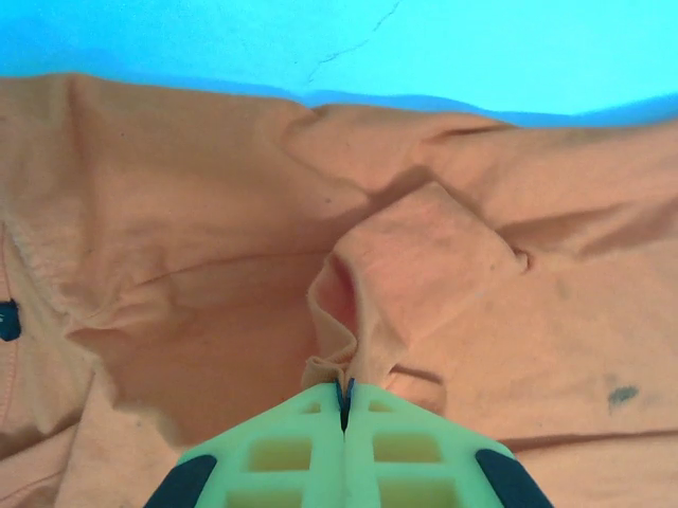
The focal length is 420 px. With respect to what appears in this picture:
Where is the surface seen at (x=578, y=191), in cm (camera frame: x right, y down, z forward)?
(11.9, -3.1, 20.5)

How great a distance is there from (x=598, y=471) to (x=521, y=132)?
0.203 metres

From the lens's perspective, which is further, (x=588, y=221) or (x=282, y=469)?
(x=588, y=221)

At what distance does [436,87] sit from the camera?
19.2 centimetres

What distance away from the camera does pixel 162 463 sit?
195mm

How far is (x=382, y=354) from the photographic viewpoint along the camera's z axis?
18.9 centimetres

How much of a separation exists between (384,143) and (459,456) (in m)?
0.145

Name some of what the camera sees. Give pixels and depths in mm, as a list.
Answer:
- small dark label (9, 318): 172 mm
- cloth (211, 242): 178 mm

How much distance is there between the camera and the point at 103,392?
0.179 meters

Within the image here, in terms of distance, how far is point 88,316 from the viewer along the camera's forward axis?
161mm

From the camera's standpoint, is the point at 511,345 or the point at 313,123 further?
the point at 511,345

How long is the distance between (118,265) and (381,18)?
15.4 centimetres

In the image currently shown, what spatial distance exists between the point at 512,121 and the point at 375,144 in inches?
2.83

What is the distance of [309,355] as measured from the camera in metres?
0.193

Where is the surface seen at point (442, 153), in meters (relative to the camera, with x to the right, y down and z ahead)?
(0.047, -0.046, 0.190)

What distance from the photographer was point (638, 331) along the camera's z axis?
0.232 m

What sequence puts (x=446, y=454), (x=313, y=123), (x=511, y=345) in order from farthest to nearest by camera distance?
(x=511, y=345)
(x=313, y=123)
(x=446, y=454)

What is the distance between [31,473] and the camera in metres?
0.186
